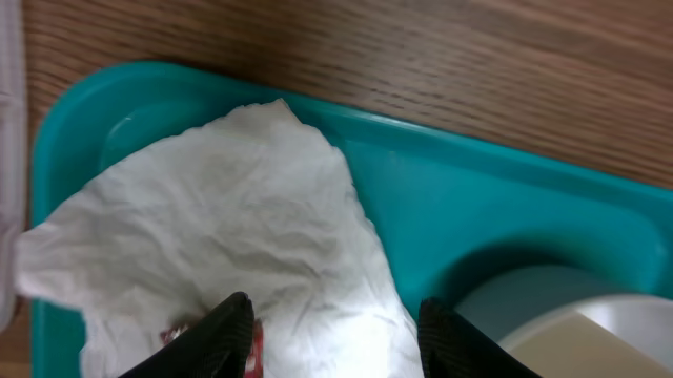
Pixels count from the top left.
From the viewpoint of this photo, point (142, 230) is 14.0 centimeters away.
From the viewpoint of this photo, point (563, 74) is 14.2 centimeters away.
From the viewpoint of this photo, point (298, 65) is 13.5 centimeters away.
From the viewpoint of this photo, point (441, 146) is 13.8 centimeters away.
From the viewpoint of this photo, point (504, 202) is 15.6 centimeters away.
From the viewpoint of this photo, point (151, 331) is 14.8 centimeters away.
